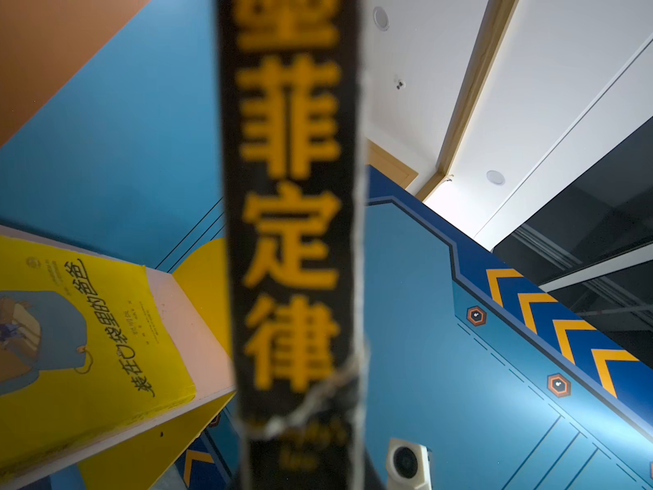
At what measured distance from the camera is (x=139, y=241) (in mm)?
507

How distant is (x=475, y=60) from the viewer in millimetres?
1575

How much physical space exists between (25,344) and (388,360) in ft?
2.282

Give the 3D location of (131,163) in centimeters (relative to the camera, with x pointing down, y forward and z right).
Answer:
(-12.0, 40.8, -30.9)

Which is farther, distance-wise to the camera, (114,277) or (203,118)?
(203,118)

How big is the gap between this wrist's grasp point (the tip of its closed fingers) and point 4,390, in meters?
0.157

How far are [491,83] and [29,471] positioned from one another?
2.079m

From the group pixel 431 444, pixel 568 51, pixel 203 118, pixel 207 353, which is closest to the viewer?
pixel 207 353

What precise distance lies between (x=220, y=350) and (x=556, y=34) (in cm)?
174.8

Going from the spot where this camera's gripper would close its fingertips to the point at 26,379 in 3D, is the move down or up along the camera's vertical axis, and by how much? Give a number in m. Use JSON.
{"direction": "down", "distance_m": 0.019}

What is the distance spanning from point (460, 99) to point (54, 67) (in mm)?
2073

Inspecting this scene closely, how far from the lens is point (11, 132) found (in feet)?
0.939

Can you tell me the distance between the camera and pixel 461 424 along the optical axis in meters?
0.656

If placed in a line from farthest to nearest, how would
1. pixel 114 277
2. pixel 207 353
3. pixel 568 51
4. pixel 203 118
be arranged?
pixel 568 51
pixel 203 118
pixel 207 353
pixel 114 277

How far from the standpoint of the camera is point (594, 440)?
2.013ft

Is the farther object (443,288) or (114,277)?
(443,288)

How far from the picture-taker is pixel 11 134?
288 mm

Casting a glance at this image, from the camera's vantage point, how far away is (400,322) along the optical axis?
0.740 metres

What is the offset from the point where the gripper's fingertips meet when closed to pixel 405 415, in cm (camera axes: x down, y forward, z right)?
(33.1, 58.4, 19.3)

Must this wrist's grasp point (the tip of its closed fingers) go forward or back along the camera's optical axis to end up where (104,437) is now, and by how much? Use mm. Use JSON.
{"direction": "forward", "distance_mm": 70}

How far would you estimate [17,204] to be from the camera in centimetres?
33.0

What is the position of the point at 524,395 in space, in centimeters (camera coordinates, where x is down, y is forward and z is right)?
(31.1, 65.3, 43.6)

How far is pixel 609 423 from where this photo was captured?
617 mm

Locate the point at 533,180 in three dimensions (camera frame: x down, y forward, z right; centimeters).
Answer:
(-40.2, 194.0, 136.8)

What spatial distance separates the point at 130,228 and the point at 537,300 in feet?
2.960

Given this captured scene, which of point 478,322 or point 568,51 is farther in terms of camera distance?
point 568,51

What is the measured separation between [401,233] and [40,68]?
0.763m
